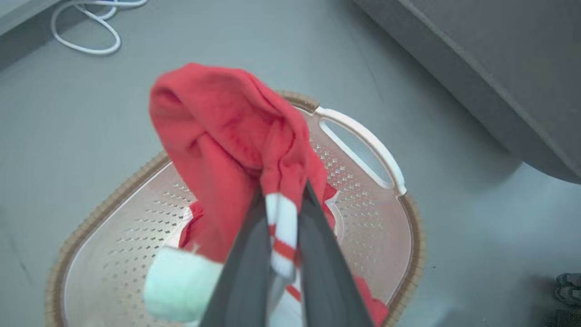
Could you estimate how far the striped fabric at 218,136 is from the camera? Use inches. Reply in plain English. The camera sees the striped fabric at 218,136 at a depth of 3.6 inches.
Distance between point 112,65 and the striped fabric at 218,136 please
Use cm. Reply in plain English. distance from point 112,65 to the striped fabric at 218,136 is roughly 41.4 centimeters
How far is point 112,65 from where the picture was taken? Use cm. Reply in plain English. Point 112,65 lies at roughly 36.6 centimeters from the camera.
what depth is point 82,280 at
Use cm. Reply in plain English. From the lens, point 82,280 is about 18.4 centimeters away.
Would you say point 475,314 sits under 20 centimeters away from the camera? No.
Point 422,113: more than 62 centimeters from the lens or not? No.
